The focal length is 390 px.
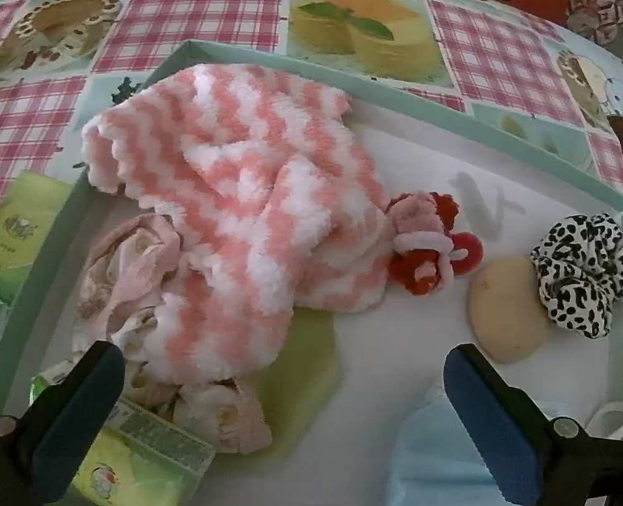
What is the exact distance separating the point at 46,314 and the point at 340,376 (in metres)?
0.126

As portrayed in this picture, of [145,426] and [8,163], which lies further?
[8,163]

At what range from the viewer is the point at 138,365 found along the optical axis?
121 millimetres

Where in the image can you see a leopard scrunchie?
(586, 273)

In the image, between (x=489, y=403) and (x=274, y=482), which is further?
(x=274, y=482)

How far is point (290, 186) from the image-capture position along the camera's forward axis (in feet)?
0.408

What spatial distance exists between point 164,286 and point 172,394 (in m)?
0.038

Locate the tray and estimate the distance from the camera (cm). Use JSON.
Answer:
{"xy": [441, 116], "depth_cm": 18.7}

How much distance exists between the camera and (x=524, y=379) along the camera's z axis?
0.161 m

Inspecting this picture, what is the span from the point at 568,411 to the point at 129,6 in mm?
396

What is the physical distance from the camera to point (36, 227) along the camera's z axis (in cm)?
13.6

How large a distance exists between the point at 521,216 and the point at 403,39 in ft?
0.493

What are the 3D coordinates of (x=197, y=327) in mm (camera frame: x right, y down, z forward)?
(-35, 24, 116)

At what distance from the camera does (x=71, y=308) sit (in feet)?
0.470

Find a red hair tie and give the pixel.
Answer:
[430,254]

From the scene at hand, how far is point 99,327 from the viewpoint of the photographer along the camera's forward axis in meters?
0.125

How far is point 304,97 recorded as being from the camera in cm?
17.8

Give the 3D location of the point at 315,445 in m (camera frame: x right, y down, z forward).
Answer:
(0.003, 0.077, 0.140)

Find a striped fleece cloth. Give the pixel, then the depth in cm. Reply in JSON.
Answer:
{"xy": [236, 191], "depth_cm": 14.7}

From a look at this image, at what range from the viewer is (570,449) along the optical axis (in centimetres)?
5.8

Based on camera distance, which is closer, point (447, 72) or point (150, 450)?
point (150, 450)

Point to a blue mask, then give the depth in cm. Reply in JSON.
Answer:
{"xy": [442, 486], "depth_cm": 11.9}
